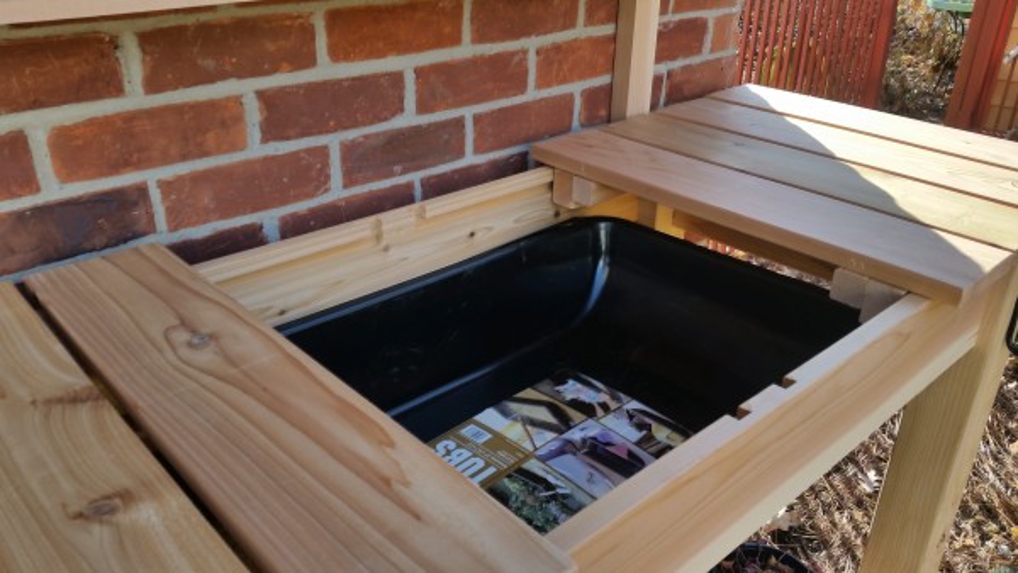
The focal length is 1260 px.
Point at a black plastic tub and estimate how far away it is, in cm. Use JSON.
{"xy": [576, 326], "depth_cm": 148.9}
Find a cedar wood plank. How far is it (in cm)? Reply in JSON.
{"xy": [784, 216], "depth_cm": 126.0}
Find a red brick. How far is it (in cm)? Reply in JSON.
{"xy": [146, 139], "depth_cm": 116.9}
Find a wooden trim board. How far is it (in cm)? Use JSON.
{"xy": [382, 250], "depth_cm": 130.3}
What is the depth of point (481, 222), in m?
1.402
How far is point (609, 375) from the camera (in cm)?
144.6
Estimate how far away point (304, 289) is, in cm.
125.0
